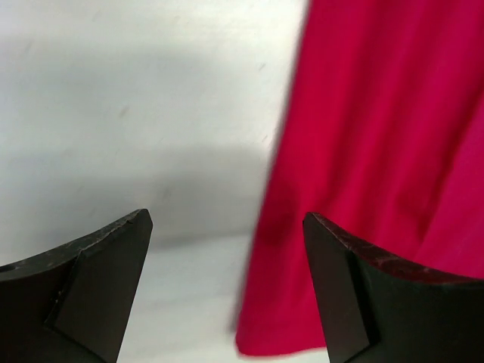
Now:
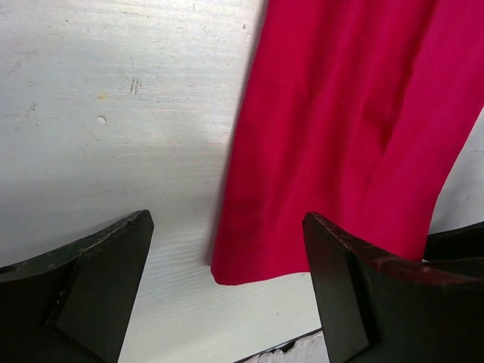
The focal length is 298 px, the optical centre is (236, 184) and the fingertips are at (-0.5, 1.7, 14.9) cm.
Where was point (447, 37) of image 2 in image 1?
out of view
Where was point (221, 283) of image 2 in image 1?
[243, 352]
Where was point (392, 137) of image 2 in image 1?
[429, 230]
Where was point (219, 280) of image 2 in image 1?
[242, 350]
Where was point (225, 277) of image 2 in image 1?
[248, 346]
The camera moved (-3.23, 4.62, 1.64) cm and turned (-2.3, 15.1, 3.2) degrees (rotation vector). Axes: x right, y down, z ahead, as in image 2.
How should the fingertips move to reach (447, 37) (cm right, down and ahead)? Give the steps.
Match in image 1: out of view, so can't triangulate
Estimated depth ≈ 18.8 cm
Right of the camera ≈ 13.5 cm
Down from the camera ≈ -9.4 cm
From the fingertips = (right, down, depth) - fingertips = (13.5, -9.4, 18.8) - (-0.5, 1.7, 14.9) = (14.0, -11.1, 3.9) cm
Between the fingers? no
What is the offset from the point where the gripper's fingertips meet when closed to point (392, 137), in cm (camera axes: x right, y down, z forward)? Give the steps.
Match in image 1: (429, 230)
Lens distortion: small
With the camera's turn undone = (429, 230) rotated by (2.3, -15.1, -3.2) degrees = (333, 206)
Shift in y = 206 - 137 = 69 px
Pixels from centre = 206 - 184 = 22 px
Depth = (focal length * move down - pixels from centre * move ahead) / shift = (298 * 4.62 - 22 * 1.64) / 69 = (1376.76 - 36.08) / 69 = 1340.68 / 69 = 19.4 cm
Right of the camera = (x - centre x) * depth / focal length = (392 - 236) * 19.4 / 298 = 10.2 cm
Down from the camera = (y - centre y) * depth / focal length = (137 - 184) * 19.4 / 298 = -3.1 cm
From the fingertips = (right, down, depth) - fingertips = (10.2, -3.1, 19.4) - (-0.5, 1.7, 14.9) = (10.7, -4.8, 4.5) cm
Between the fingers? no
